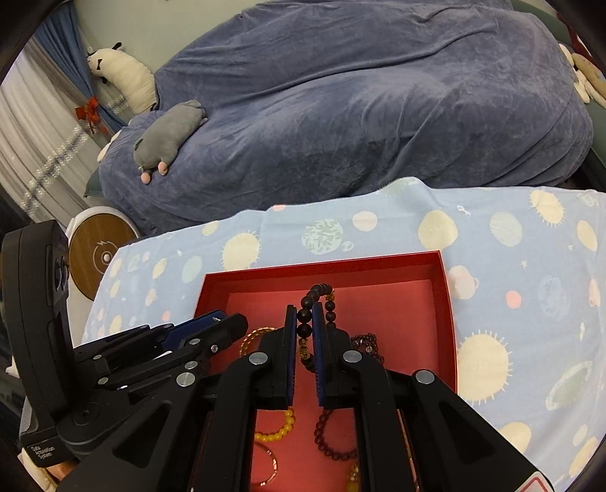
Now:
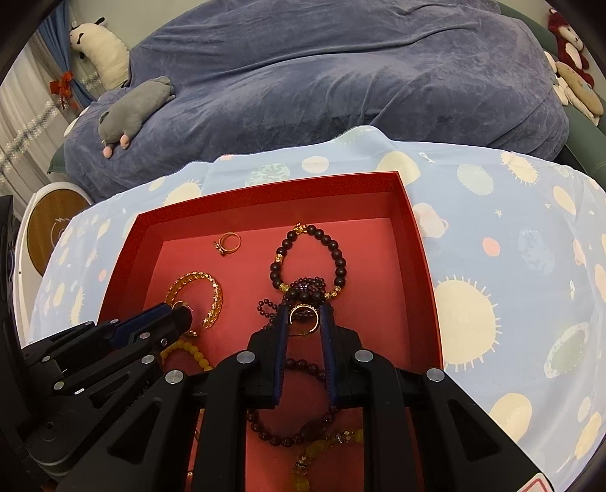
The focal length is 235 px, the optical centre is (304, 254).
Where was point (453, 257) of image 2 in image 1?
[480, 313]
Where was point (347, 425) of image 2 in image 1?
hidden
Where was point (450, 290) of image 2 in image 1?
[474, 344]
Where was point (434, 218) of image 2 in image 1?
[468, 278]
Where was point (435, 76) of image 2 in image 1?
[464, 91]
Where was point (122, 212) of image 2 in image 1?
[177, 254]
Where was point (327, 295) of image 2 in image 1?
[379, 351]
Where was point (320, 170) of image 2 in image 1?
[369, 227]
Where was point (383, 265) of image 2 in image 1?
[423, 324]
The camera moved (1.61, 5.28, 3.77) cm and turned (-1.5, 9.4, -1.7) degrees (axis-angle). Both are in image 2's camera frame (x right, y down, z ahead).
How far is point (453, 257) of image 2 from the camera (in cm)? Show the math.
In image 1: (480, 313)
Lens distortion: too large to triangulate
Estimated depth ≈ 15.7 cm
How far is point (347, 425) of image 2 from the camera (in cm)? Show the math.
In image 1: hidden, so can't triangulate
Estimated depth ≈ 11.5 cm
